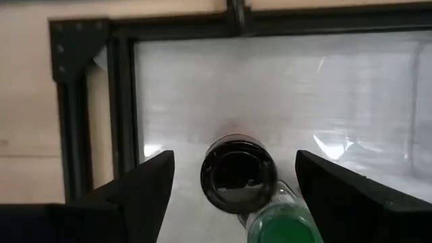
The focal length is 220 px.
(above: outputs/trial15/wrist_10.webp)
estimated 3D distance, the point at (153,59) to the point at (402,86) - 10.0 inches
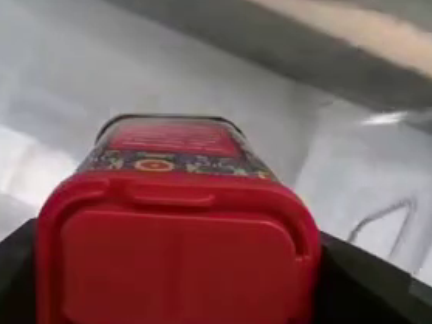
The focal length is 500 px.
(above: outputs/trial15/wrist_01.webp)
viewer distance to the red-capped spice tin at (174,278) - 3.1 inches
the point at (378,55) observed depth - 9.5 inches
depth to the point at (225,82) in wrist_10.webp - 9.0 inches
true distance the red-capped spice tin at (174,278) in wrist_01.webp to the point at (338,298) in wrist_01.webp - 1.0 inches
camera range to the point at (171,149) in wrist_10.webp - 9.4 inches
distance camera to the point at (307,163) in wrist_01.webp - 9.9 inches
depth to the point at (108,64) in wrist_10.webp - 8.6 inches
